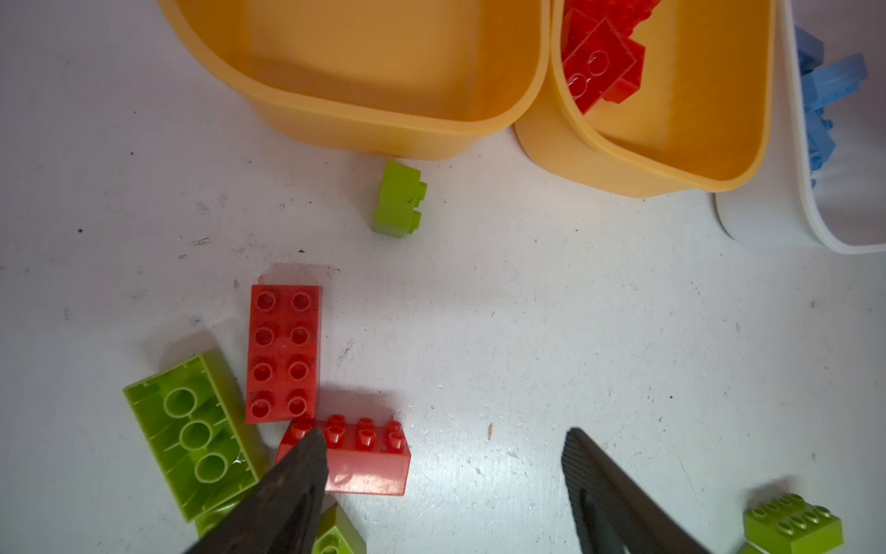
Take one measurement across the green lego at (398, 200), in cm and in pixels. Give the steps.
True size ≈ 2.1 cm
Edge pixels: (379, 196), (418, 204)
Apparent size = √((418 - 379)² + (204 - 196)²) = 40 px
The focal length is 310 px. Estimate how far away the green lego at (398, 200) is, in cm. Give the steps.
Depth = focal length · true size / apparent size = 310 · 2.1 / 40 = 16.3 cm
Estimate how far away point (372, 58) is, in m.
0.19
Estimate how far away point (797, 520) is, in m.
0.25
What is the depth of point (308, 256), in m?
0.18
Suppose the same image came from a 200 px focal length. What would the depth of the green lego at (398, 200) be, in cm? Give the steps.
Depth = focal length · true size / apparent size = 200 · 2.1 / 40 = 10.5 cm
